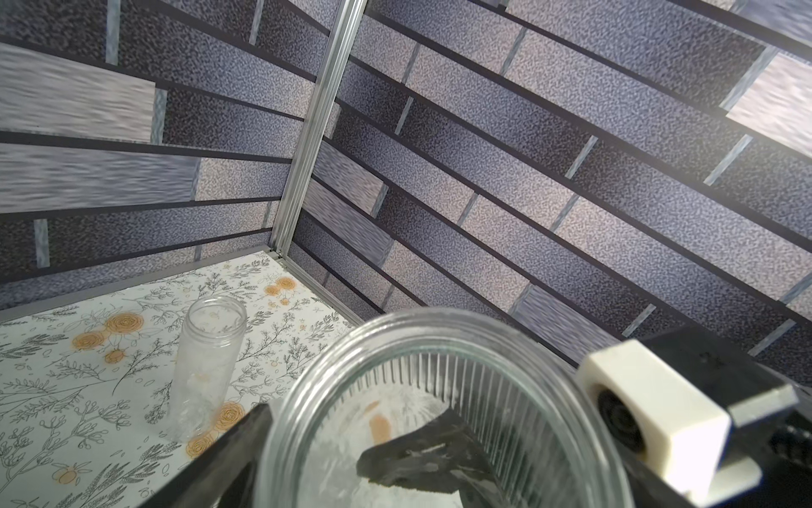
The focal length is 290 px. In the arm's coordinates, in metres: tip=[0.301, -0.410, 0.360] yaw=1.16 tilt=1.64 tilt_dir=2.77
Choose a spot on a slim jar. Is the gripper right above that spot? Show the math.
Slim jar: pixel (212, 330)
Going straight down, the gripper lands at: (410, 413)
Gap right in the picture ≈ -0.139 m
Gap up in the picture ≈ 0.159 m
Picture right, in the arm's axes = (cos(yaw), sin(yaw)) = (cos(1.16), sin(1.16)) = (0.399, 0.917)
Picture up, in the arm's axes = (-sin(yaw), cos(yaw)) = (-0.917, 0.399)
Move = gap right × picture right + gap up × picture up = -0.139 × (0.399, 0.917) + 0.159 × (-0.917, 0.399) = (-0.201, -0.064) m
Goal = tip + move = (0.301, -0.410) + (-0.201, -0.064) = (0.100, -0.474) m
Length of the move = √((-0.201)² + (-0.064)²) = 0.211 m
Lined up (within 0.02 m)? 0.211 ≥ 0.02, so no
